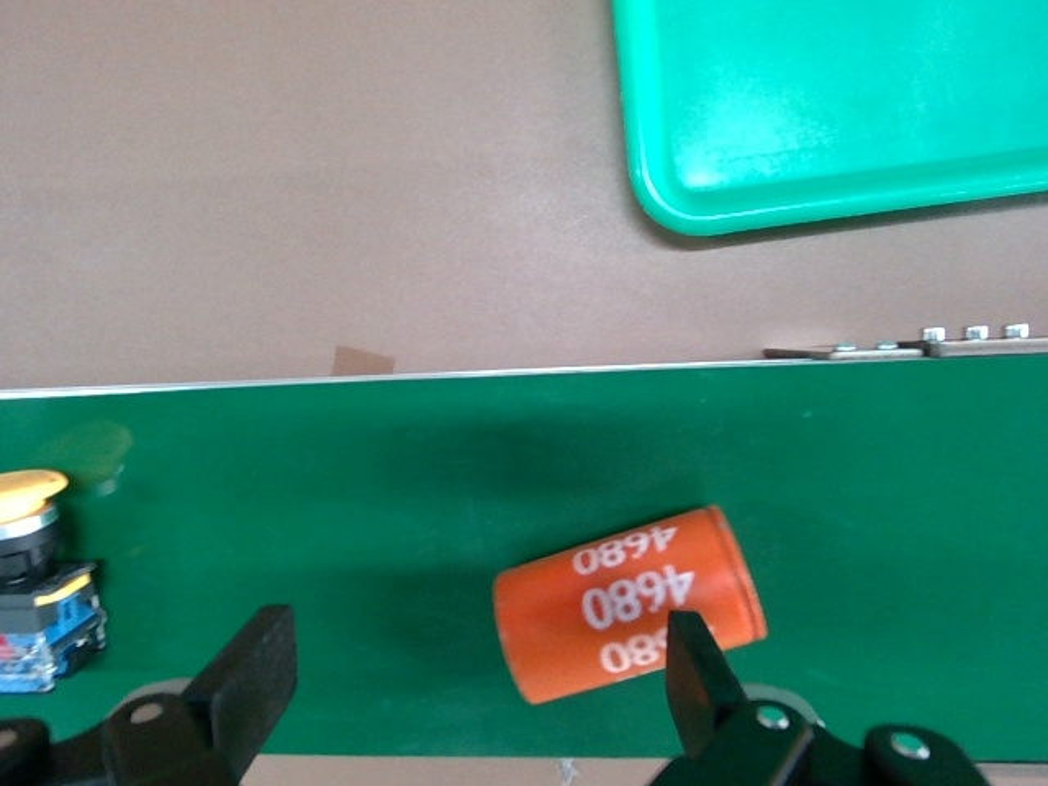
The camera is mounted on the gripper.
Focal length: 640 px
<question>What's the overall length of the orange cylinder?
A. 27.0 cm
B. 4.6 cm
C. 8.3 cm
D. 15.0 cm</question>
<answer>C</answer>
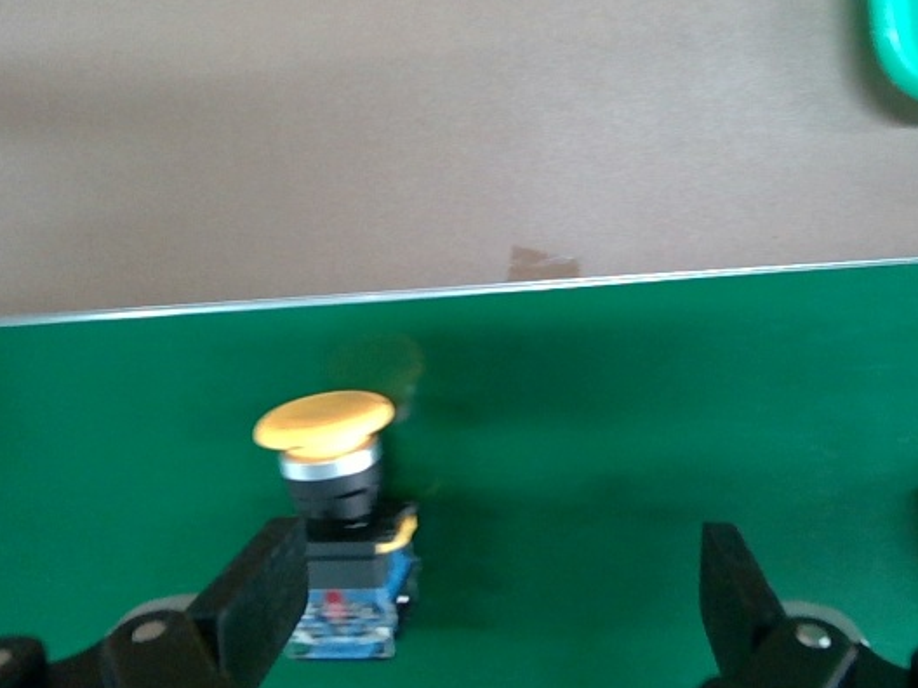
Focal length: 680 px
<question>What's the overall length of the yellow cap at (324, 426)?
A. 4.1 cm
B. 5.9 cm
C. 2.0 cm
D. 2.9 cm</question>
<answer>A</answer>
